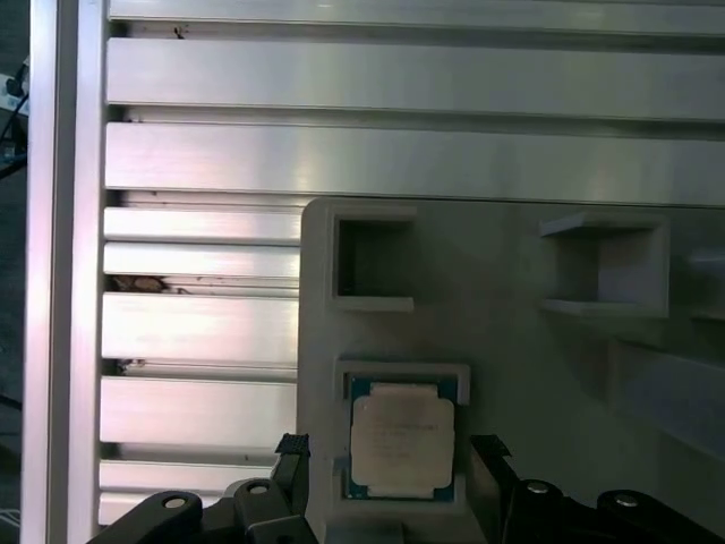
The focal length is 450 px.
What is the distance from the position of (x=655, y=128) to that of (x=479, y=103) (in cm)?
8.3

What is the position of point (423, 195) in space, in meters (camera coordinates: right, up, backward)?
(0.028, 0.038, -0.207)

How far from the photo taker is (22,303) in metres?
1.042

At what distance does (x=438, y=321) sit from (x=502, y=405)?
0.157 ft

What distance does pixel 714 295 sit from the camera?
0.616ft

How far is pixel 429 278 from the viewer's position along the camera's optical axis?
0.201 m

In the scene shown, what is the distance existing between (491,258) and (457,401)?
0.065 m

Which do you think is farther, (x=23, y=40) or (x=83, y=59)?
(x=23, y=40)

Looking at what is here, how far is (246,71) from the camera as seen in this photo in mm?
207

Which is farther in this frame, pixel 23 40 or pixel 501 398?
pixel 23 40

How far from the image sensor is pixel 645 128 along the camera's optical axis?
0.680 ft

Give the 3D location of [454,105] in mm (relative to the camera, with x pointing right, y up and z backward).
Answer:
(43, 79, -207)

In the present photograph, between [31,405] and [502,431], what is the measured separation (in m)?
0.220

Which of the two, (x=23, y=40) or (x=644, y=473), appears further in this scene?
(x=23, y=40)

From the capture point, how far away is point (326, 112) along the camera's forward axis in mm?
208

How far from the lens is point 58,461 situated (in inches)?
8.28

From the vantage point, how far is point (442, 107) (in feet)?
0.679

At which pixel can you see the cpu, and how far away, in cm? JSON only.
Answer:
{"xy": [399, 440], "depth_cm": 18.7}
